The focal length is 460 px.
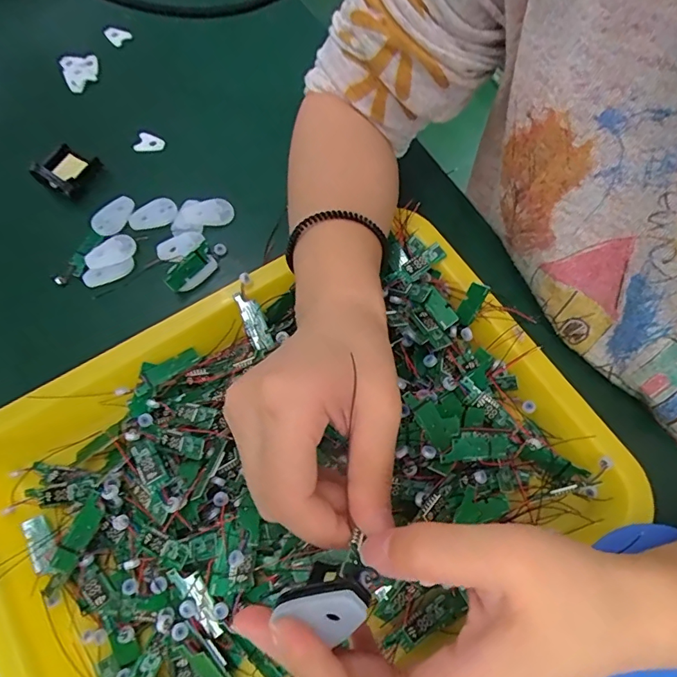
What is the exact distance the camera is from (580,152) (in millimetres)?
218

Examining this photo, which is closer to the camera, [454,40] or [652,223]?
[652,223]

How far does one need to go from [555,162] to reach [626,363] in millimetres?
127

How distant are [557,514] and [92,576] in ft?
0.859

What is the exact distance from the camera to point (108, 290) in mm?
350

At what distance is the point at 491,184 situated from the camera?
13.76 inches

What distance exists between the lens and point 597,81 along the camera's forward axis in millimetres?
197

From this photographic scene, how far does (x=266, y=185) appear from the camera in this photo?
15.36 inches

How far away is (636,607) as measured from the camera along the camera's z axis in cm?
13.9

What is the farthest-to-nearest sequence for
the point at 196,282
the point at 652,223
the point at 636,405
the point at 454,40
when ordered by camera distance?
the point at 196,282
the point at 636,405
the point at 454,40
the point at 652,223

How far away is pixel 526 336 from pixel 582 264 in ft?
0.165

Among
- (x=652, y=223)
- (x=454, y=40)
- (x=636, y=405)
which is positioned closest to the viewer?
(x=652, y=223)

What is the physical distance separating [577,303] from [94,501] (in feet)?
1.000

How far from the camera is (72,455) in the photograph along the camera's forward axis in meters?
0.295

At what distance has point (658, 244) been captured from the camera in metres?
0.219

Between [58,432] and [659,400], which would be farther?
[58,432]

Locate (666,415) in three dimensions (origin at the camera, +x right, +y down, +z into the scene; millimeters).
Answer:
(198, 47, 259)

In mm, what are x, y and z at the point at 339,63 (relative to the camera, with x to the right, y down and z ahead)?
(2, -164, 296)

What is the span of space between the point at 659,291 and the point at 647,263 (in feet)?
0.054

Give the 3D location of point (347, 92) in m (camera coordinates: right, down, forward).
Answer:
(0.007, -0.150, 0.299)

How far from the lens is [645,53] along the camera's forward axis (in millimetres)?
185

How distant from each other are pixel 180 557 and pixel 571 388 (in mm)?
237

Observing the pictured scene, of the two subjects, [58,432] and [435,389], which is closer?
[435,389]
